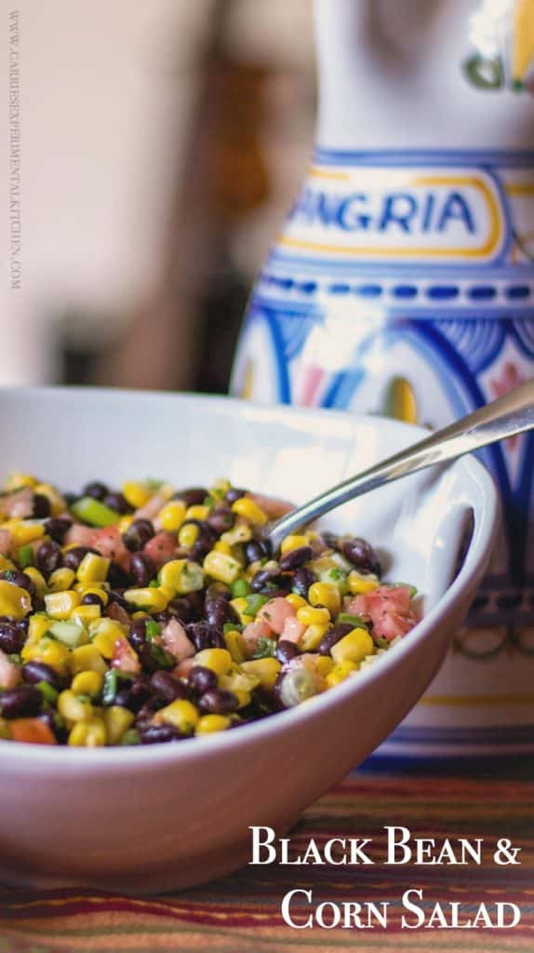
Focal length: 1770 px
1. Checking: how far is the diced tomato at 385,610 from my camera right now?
0.457 meters.
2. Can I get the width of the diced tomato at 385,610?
0.014 meters.
